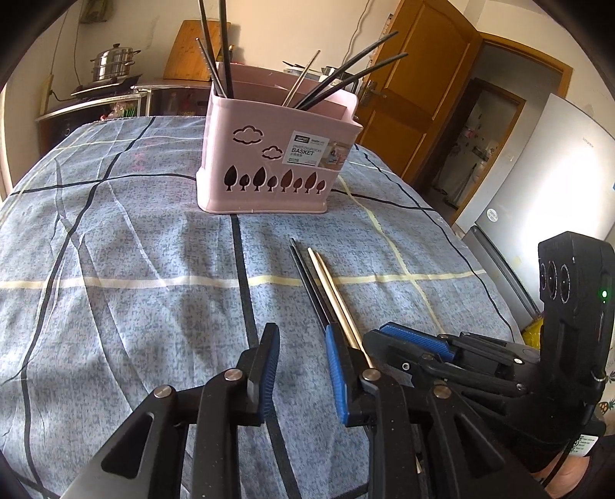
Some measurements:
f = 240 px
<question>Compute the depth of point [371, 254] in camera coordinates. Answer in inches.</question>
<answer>around 9.3 inches</answer>
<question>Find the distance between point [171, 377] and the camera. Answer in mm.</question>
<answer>around 105 millimeters</answer>
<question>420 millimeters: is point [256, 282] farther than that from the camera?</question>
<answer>no</answer>
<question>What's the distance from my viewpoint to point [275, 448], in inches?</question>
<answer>around 3.9 inches</answer>
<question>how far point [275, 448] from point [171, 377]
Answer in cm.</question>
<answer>around 6.8 centimeters</answer>
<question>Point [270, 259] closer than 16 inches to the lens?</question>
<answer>yes</answer>
